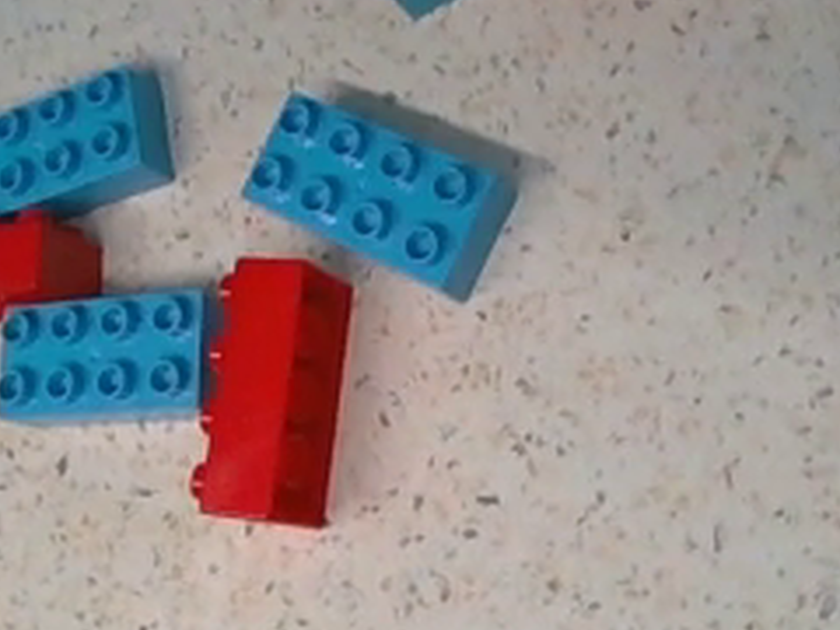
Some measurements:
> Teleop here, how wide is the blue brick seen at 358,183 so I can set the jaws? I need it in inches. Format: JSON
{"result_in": 1.2}
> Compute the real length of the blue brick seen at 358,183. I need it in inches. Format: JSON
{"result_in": 2.6}
